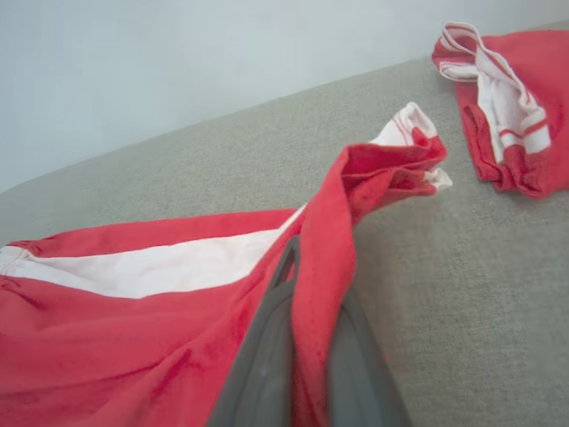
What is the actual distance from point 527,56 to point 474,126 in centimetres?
5.7

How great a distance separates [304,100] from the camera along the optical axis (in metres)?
0.34

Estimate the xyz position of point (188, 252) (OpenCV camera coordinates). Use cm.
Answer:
(-6.8, 2.8, 21.6)

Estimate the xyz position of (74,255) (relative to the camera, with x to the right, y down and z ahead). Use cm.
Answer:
(-16.5, 3.4, 24.5)

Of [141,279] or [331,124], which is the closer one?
[141,279]

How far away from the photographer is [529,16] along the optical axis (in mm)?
376

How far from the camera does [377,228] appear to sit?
0.604ft

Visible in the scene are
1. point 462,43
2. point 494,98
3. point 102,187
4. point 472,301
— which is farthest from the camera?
point 102,187

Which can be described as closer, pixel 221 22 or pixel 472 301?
pixel 472 301

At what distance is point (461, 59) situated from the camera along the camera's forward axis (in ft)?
0.76

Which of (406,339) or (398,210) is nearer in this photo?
(406,339)

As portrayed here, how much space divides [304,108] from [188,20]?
0.27 m

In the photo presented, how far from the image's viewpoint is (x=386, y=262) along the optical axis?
167 millimetres

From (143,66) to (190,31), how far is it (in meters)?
0.11

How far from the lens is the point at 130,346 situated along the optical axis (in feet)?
0.56

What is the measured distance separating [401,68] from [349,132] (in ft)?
0.39

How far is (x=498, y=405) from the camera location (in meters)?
0.11

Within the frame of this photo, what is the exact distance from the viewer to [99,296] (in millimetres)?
207

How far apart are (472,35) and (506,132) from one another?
0.11m

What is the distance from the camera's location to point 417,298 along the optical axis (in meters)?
0.15

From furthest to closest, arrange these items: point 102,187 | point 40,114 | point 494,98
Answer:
point 40,114 → point 102,187 → point 494,98

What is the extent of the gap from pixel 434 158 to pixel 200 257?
0.524 feet

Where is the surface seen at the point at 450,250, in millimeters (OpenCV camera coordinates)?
(95, 21, 156)
